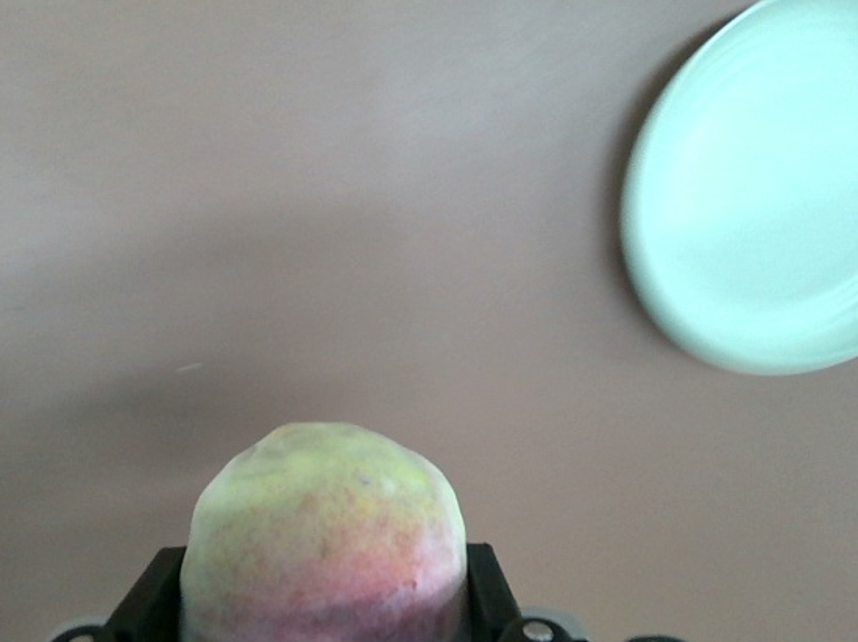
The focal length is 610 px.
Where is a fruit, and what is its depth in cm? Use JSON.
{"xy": [325, 563], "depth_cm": 12.5}
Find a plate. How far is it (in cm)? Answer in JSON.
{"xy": [741, 192], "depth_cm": 37.2}
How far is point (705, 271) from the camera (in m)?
0.39
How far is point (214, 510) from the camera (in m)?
0.14
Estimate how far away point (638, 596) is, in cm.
46.3
